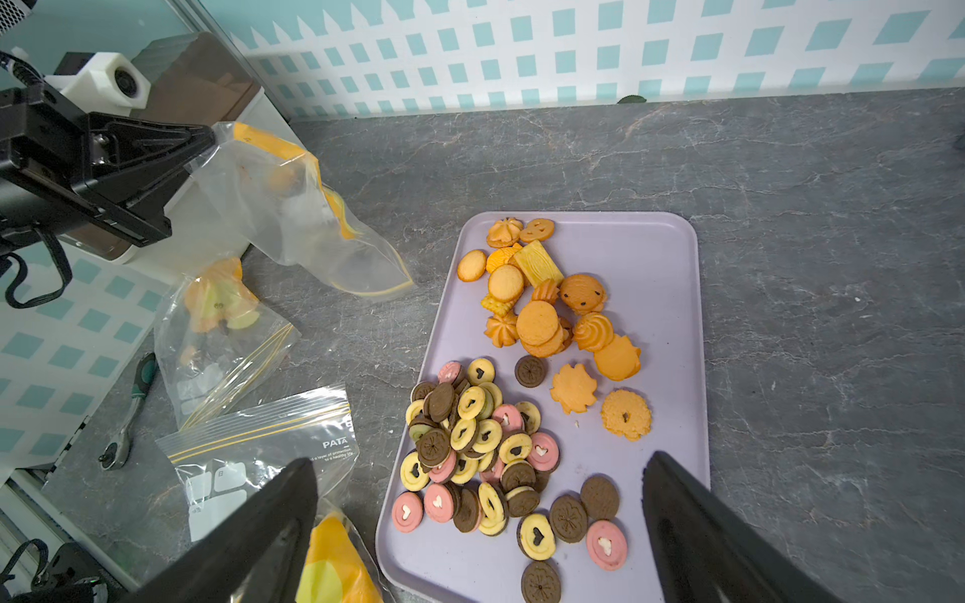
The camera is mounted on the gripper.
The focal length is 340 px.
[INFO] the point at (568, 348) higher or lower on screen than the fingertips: Higher
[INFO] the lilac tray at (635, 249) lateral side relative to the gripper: Right
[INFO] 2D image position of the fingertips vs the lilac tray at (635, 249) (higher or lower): Lower
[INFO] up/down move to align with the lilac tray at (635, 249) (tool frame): 44 mm down
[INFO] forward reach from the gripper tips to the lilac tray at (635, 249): 301 mm
